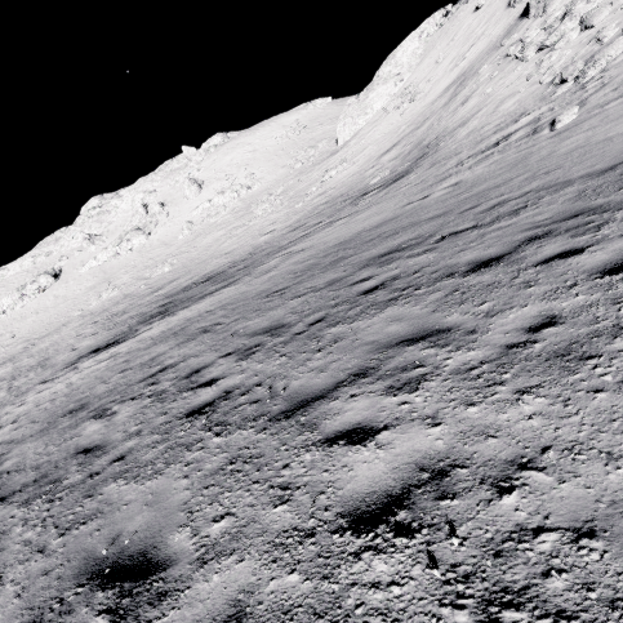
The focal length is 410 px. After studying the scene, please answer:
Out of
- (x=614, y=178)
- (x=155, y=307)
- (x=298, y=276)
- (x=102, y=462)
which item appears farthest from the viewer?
(x=155, y=307)

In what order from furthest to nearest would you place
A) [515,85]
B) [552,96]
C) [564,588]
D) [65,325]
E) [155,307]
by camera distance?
[65,325] → [155,307] → [515,85] → [552,96] → [564,588]

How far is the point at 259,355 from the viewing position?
7.54 meters

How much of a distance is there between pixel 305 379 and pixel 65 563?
3.44 meters

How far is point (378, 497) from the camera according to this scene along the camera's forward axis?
10.0 feet

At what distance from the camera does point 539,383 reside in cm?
361

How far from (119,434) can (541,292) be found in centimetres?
681

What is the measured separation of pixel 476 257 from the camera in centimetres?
753

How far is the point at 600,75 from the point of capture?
1810cm

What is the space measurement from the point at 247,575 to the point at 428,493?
1.45 meters

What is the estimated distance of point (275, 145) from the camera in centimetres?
6077

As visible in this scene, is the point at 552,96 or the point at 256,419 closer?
the point at 256,419

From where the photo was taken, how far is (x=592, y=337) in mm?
3948

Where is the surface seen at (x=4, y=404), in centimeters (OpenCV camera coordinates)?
(-1782, 537, 2232)

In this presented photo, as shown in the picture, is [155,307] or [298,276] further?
[155,307]

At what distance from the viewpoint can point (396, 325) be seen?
608 centimetres

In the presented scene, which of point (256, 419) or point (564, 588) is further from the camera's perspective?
point (256, 419)

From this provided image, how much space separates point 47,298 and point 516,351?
64087 mm

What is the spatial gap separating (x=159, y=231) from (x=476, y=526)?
2385 inches

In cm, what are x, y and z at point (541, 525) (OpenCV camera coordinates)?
(133, 125, 239)

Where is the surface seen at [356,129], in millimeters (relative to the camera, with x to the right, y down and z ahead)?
(4714, -19642, 47863)

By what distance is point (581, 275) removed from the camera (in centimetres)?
518

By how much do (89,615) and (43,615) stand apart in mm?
618
